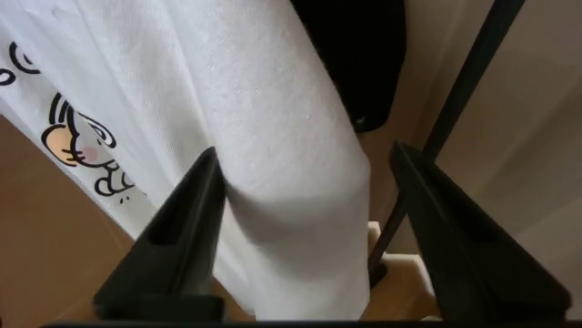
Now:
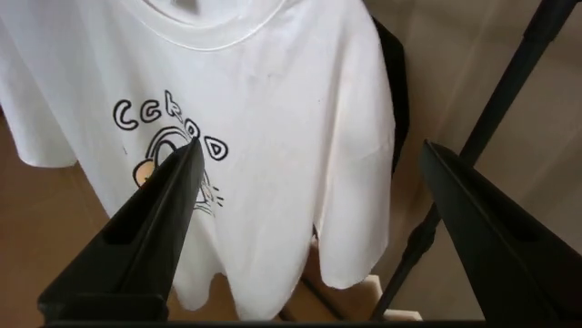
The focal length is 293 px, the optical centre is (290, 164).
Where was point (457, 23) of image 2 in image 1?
out of view
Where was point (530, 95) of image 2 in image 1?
out of view
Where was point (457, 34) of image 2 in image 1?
out of view
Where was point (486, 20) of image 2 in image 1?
out of view
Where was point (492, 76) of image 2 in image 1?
out of view
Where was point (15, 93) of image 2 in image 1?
out of view
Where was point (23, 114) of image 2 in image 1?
out of view
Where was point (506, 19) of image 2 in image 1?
out of view
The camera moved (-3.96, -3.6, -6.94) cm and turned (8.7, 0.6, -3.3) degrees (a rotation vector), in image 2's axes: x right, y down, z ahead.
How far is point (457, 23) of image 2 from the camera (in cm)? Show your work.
In image 1: out of view, so can't triangulate
Estimated depth ≈ 51.4 cm
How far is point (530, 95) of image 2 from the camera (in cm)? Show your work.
In image 1: out of view, so can't triangulate
Estimated depth ≈ 48.3 cm
